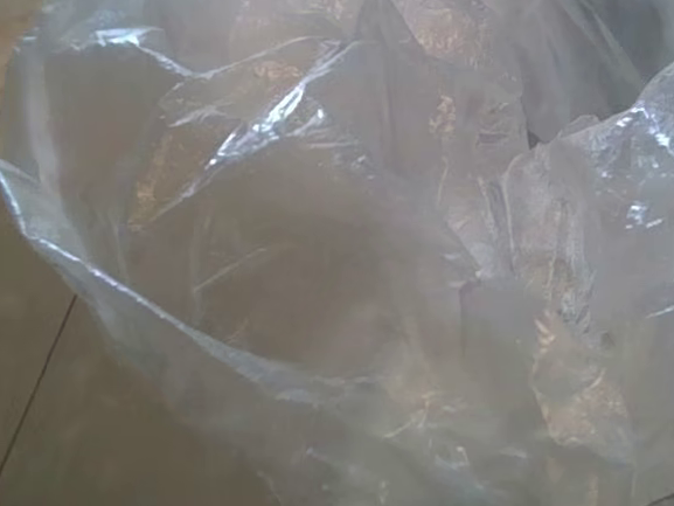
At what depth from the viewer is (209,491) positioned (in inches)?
29.58

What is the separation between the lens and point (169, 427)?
80.7cm

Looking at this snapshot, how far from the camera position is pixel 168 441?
31.29 inches

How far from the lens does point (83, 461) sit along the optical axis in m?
0.791

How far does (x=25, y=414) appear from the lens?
83.6cm

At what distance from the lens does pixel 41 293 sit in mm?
946

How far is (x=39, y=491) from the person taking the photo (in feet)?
2.550

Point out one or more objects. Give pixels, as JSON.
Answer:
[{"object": "trash bag", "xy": [491, 209]}]

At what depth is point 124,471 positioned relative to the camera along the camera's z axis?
777mm
